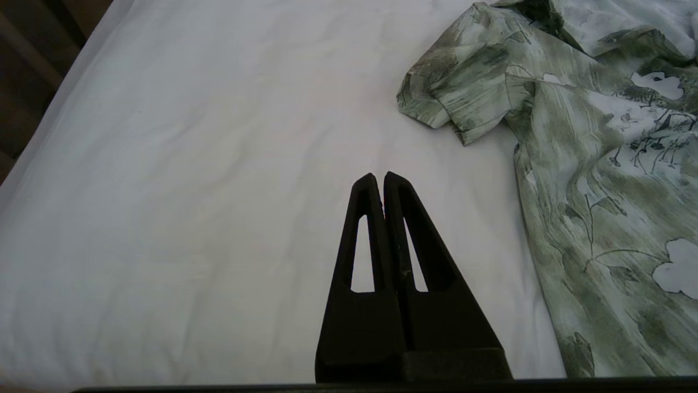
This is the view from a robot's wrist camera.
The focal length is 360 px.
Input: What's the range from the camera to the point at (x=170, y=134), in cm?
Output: It's about 32.6 cm away.
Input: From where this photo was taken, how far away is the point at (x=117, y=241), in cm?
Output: 27.7 cm.
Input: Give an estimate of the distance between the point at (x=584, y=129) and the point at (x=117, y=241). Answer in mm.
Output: My estimate is 397 mm.
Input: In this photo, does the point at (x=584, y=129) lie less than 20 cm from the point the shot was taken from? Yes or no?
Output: No.
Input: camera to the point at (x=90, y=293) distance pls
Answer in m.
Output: That's 0.262 m.
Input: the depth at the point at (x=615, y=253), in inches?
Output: It's about 11.3 in away.
